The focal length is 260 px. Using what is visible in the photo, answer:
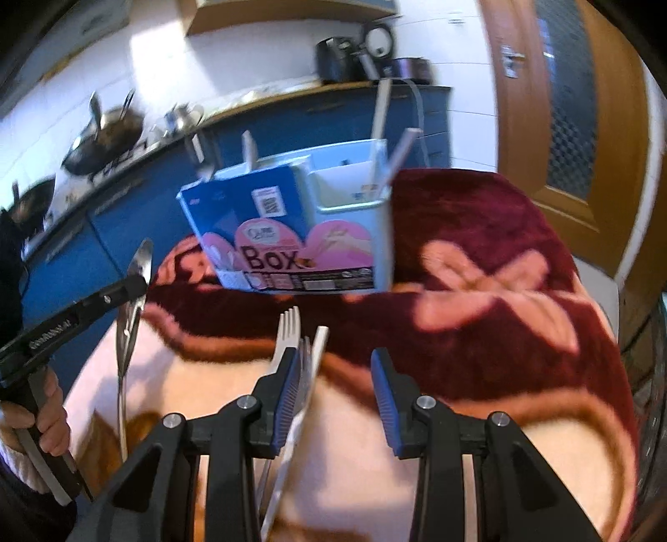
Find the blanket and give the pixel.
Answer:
(479, 292)

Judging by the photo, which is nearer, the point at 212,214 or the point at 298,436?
the point at 298,436

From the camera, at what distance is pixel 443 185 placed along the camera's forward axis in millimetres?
349

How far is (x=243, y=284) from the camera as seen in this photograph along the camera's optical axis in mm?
247

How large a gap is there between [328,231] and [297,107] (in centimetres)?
66.7

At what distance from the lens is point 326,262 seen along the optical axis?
201 mm

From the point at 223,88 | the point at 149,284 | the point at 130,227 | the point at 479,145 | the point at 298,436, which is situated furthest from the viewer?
the point at 479,145

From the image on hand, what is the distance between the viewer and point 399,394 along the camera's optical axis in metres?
0.084

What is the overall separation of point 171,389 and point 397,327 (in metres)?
0.192

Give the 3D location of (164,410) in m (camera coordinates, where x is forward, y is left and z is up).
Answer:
(0.158, 0.138, -0.098)

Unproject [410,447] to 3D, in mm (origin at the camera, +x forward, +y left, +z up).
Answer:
(65, -23, -48)

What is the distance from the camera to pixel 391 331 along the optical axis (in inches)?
7.00

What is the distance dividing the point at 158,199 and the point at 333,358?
0.604 metres

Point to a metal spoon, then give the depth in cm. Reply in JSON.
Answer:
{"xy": [132, 300], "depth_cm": 15.6}

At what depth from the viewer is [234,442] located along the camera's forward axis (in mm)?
59

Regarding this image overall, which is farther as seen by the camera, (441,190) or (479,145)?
(479,145)

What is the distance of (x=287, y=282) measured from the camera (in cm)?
22.5

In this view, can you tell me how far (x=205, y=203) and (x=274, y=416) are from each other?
0.182m

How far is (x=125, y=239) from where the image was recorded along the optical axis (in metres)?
0.471
